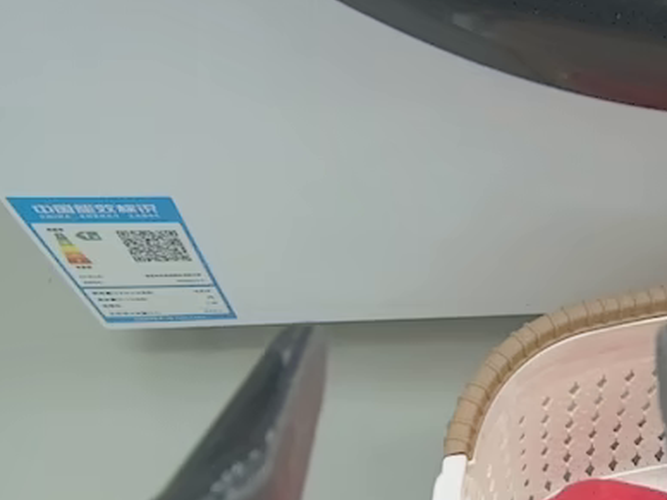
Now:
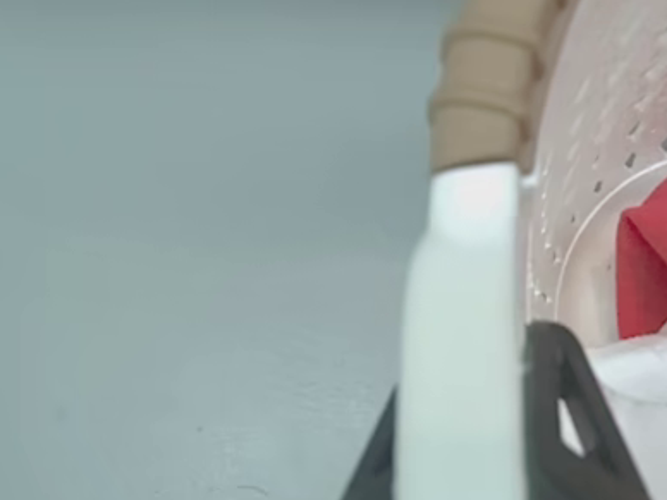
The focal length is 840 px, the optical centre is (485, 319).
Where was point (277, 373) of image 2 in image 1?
out of view
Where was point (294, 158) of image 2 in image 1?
[355, 489]
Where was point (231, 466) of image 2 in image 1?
out of view
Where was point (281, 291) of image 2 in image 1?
out of view
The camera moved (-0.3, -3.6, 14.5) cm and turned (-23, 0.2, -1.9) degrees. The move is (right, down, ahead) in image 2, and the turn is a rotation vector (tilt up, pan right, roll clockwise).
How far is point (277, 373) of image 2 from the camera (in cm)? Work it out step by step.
Match in image 1: out of view, so can't triangulate
Depth ≈ 28.5 cm
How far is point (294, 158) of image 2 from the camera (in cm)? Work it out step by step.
Match in image 1: (355, 489)
Lens distortion: small
Corrected for the turn = (355, 489) rotated by (23, -0.2, 1.9) degrees = (352, 143)
Shift in x = 352 − 294 = 58 px
Pixels from centre = 352 − 485 = -133 px
Depth = (focal length × move right − pixels from centre × move ahead) / shift = (840 × (-0.3) − (-133) × 14.5) / 58 = (-252 − (-1928.5)) / 58 = 1676.5 / 58 = 28.9 cm
